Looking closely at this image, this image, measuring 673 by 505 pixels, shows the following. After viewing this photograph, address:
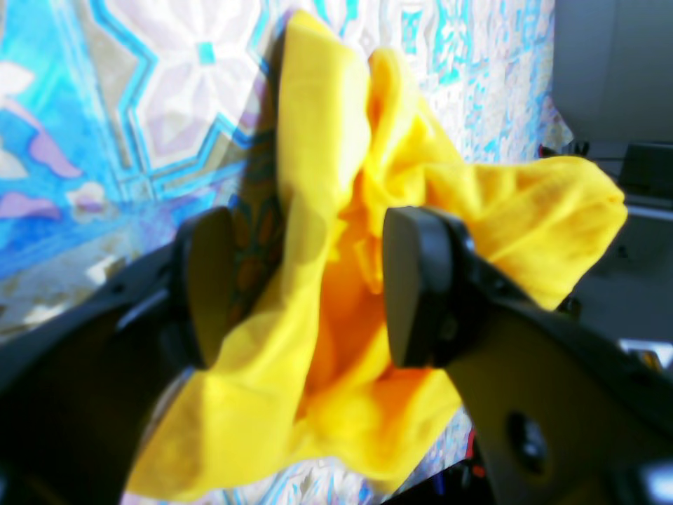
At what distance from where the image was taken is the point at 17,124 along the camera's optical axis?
9.3 centimetres

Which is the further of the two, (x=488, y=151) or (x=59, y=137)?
(x=488, y=151)

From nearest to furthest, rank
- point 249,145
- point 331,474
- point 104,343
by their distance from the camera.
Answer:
point 104,343 → point 249,145 → point 331,474

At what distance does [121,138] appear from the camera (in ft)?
0.38

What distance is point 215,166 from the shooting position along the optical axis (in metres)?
0.14

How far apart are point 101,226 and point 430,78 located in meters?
0.28

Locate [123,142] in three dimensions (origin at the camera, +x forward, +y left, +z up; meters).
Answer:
(0.116, 0.066, 0.034)

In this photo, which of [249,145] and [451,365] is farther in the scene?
[249,145]

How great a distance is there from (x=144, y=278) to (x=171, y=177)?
0.203 ft

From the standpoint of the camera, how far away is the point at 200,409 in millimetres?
121

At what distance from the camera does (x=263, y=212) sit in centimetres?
17.1

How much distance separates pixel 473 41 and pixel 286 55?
1.026 ft

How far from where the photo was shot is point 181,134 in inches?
5.18

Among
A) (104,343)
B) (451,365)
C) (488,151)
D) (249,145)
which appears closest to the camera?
(104,343)

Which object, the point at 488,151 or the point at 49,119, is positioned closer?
the point at 49,119

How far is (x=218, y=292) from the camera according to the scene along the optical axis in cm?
10.5

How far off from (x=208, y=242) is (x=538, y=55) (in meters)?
0.81

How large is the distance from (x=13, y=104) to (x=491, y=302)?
4.82 inches

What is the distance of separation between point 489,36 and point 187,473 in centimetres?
48.9

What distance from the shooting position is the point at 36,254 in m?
0.10

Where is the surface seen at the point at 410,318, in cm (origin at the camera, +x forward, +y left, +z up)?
(8.8, -1.7, -1.5)

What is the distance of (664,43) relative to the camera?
27.75 inches

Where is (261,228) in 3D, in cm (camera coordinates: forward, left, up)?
(17.1, 3.4, 1.1)
